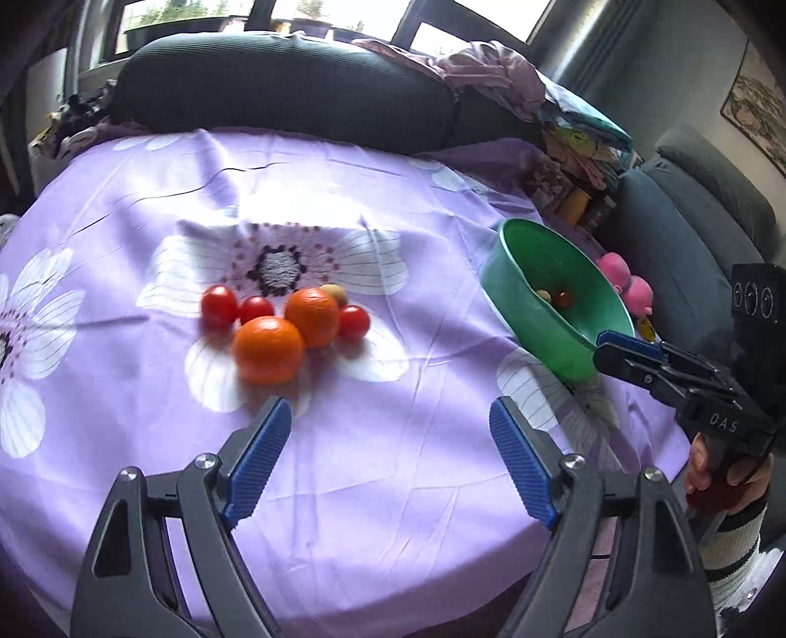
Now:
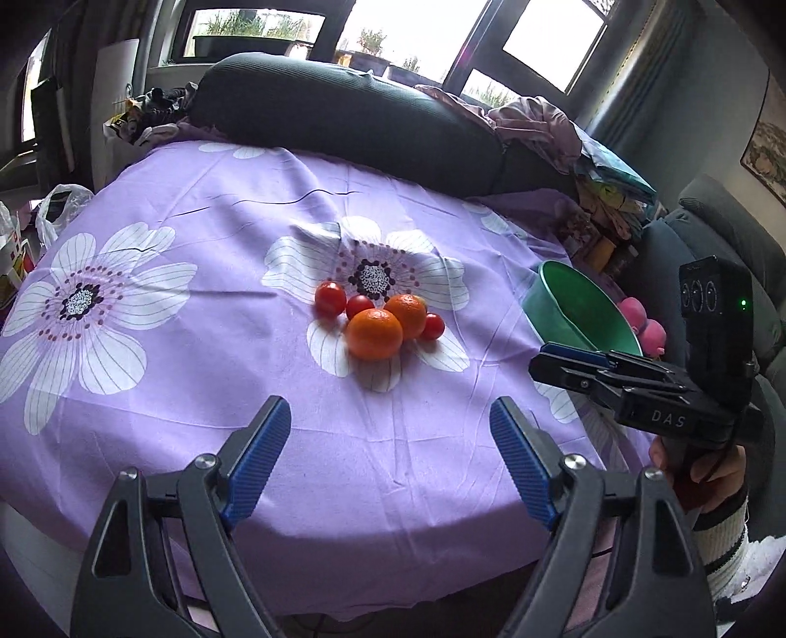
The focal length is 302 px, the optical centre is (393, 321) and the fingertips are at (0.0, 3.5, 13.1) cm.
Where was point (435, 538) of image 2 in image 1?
[355, 617]
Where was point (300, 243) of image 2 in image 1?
[189, 240]
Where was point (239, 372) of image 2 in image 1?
[113, 424]
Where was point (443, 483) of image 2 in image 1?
[361, 552]
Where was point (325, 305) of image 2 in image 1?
[211, 317]
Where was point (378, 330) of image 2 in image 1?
[263, 347]
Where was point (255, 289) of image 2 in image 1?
[130, 313]
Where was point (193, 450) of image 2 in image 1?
[86, 515]
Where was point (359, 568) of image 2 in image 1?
out of view
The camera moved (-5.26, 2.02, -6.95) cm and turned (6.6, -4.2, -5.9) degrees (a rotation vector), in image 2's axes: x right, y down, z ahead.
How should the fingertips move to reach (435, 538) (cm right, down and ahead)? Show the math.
In image 1: (355, 617)
Lens distortion: too large to triangulate
Estimated depth ≈ 14.3 cm
Right of the camera ≈ 2.4 cm
Down from the camera ≈ 12.8 cm
From the fingertips = (right, down, depth) - fingertips = (2.4, 12.8, 14.3) - (0.0, 3.5, 13.1) = (2.4, 9.3, 1.2) cm
Would closing now pinch that exact spot? no
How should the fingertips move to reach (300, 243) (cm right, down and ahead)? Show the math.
In image 1: (189, 240)
Lens distortion: too large to triangulate
Estimated depth ≈ 29.2 cm
Right of the camera ≈ -9.6 cm
Down from the camera ≈ -8.0 cm
From the fingertips = (right, down, depth) - fingertips = (-9.6, -8.0, 29.2) - (0.0, 3.5, 13.1) = (-9.6, -11.5, 16.1) cm
Would closing now pinch that exact spot? no
